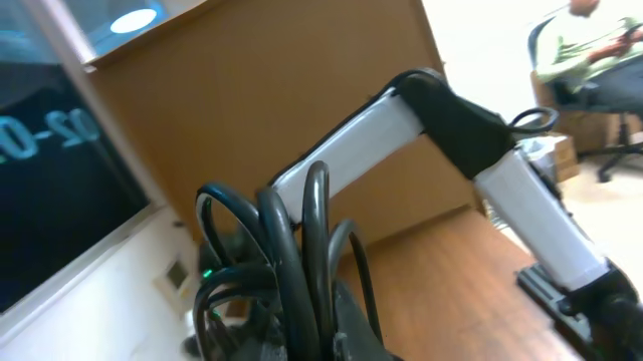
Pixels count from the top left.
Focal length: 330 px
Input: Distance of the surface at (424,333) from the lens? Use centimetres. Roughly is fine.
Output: 62
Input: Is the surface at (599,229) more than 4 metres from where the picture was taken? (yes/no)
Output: No
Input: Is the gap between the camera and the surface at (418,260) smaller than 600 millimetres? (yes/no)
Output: No
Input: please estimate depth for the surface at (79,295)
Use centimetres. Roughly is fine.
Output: 59
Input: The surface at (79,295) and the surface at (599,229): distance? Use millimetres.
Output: 2226
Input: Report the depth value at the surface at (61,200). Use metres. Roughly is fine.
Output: 0.68
